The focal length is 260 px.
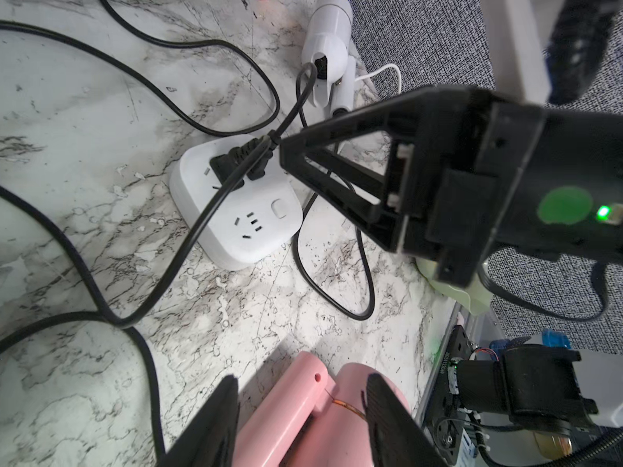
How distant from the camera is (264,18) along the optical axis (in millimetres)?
350

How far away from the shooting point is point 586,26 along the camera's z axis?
8.4cm

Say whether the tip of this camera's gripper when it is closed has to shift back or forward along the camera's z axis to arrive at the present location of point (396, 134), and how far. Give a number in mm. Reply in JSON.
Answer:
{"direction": "forward", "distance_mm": 21}

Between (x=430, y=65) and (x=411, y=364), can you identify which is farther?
(x=430, y=65)

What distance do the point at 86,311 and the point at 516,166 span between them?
0.213 metres

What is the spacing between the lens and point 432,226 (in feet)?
0.333

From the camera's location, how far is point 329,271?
293 mm

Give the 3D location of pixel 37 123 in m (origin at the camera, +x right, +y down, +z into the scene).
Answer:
(-0.168, -0.063, 0.152)

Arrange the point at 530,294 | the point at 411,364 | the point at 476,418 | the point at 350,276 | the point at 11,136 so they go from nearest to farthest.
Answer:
the point at 11,136 → the point at 350,276 → the point at 411,364 → the point at 476,418 → the point at 530,294

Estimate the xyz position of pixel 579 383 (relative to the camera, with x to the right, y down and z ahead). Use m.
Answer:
(0.284, 0.150, 0.289)

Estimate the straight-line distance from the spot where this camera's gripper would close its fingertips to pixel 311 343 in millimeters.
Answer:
160

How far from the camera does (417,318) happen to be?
39.2 cm

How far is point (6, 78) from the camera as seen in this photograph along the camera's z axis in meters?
0.148

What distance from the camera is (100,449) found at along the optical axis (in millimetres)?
132

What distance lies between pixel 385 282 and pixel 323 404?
0.648 ft

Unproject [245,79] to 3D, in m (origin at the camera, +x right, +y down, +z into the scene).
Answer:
(-0.074, -0.160, 0.290)

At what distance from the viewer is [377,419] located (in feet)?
0.251

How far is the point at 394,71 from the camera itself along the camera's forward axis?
1.869ft

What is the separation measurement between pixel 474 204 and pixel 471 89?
0.039 meters

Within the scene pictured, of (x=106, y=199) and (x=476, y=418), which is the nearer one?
(x=106, y=199)

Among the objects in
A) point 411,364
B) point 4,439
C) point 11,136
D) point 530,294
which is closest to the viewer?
point 4,439

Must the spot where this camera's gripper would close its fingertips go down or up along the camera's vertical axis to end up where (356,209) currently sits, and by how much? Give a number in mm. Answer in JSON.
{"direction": "up", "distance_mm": 62}

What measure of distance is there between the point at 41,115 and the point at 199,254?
0.409 ft

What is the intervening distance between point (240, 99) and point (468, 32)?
1.506 feet

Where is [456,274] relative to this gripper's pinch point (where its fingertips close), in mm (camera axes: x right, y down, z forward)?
(62, -37, 12)

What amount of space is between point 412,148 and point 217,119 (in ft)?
0.679
